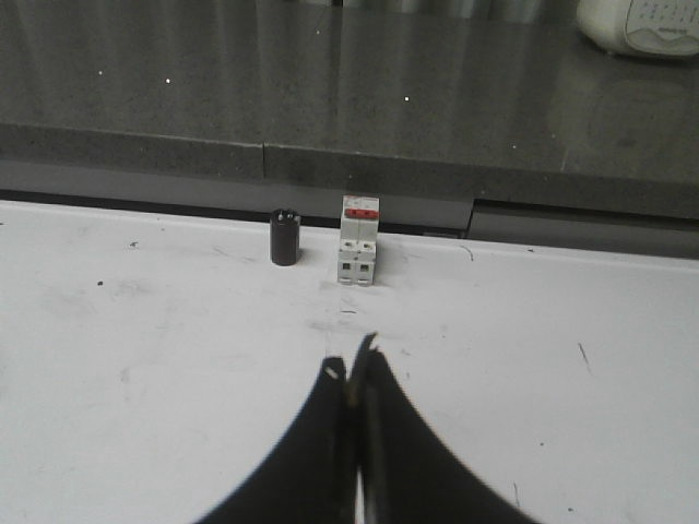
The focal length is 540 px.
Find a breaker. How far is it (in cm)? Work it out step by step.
Location: (360, 210)
Edges: (355, 283), (361, 196)
Apparent size = sqrt((361 - 355)**2 + (283 - 196)**2) = 87 px
Real size ~ 8.5 cm
Depth = focal length * real size / apparent size = 540 * 8.5 / 87 = 52.8 cm
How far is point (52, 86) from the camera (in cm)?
62.8
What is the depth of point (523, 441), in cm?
39.9
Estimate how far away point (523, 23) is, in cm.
104.1
